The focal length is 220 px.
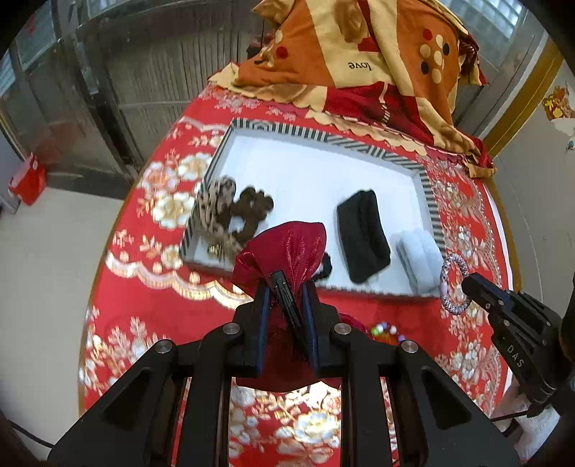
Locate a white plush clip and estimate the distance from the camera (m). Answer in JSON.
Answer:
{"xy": [421, 255], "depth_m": 0.245}

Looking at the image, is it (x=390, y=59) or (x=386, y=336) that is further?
(x=390, y=59)

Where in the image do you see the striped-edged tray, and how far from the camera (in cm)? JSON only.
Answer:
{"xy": [323, 137], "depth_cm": 31.4}

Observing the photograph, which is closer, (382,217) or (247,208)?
(247,208)

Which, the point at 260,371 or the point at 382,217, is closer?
the point at 260,371

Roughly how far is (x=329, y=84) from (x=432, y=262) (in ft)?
1.34

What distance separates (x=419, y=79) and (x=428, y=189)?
329mm

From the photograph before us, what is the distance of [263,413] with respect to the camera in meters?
0.18

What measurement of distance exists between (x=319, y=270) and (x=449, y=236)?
0.864 feet

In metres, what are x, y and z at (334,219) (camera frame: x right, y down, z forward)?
(0.065, -0.021, 0.287)

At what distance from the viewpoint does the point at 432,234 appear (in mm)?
281

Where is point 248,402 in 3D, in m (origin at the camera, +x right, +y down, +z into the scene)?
(-0.039, 0.179, 0.184)

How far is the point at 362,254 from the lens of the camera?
231 mm

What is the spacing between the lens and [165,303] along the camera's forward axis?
21.7 centimetres

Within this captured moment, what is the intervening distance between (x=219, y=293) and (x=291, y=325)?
0.499ft

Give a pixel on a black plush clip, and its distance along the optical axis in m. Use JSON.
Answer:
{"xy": [363, 237], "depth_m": 0.241}

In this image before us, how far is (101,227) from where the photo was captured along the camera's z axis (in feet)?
3.42

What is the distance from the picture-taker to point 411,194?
330 mm

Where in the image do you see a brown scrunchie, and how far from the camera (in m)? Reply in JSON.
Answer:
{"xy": [252, 212], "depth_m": 0.253}

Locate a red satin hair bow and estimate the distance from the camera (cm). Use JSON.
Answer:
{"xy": [284, 248], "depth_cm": 12.8}

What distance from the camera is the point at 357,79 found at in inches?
15.37

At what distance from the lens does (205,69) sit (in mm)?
575

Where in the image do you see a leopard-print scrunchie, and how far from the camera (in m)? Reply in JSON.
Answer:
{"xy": [216, 212], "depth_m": 0.226}
